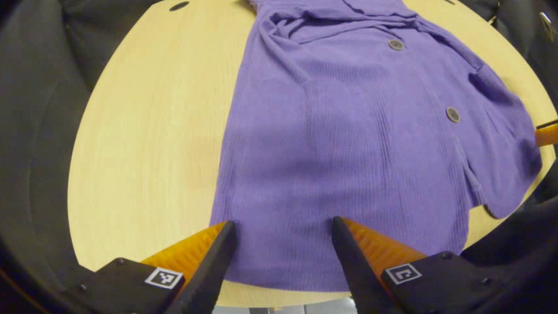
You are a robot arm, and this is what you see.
pixel (169, 240) / pixel (221, 139) distance (centimeters)	12.7
lens-to-pixel (282, 139) distance (centimeters)	18.5
distance from camera to pixel (221, 139) (centimeters)	19.8
distance camera to pixel (169, 240) (centimeters)	16.5
